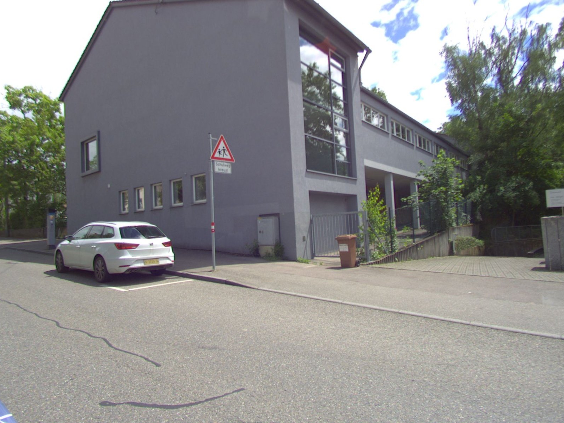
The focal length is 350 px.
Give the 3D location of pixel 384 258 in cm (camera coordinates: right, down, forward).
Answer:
(331, 149, 1174)

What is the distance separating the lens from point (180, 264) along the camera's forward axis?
1033 centimetres

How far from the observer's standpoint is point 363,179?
52.9ft

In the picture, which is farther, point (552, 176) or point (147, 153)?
point (552, 176)

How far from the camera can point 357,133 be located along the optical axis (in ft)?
52.5

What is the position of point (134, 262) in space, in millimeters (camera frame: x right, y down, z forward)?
(-3400, 1138, 7891)

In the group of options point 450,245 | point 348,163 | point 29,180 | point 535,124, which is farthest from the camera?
point 29,180

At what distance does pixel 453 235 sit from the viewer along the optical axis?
18.8m

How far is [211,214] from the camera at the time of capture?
14.1m

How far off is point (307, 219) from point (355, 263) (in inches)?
102

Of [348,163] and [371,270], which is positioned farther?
[348,163]

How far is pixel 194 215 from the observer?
14.8 m

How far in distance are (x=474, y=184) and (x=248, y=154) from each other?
19.2m

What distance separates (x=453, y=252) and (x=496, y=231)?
8.65 metres

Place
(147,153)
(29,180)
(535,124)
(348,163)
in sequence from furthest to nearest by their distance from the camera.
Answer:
(29,180) > (535,124) > (147,153) > (348,163)

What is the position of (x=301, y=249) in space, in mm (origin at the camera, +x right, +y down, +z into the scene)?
(640, 1223, 11835)

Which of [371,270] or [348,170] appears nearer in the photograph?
[371,270]

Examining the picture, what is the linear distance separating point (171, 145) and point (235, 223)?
5385mm

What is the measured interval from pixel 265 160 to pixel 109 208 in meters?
11.7

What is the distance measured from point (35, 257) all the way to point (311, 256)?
11570mm

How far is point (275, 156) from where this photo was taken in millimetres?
12149

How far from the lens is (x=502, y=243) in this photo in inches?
932

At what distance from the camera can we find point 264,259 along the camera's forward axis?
11363 mm
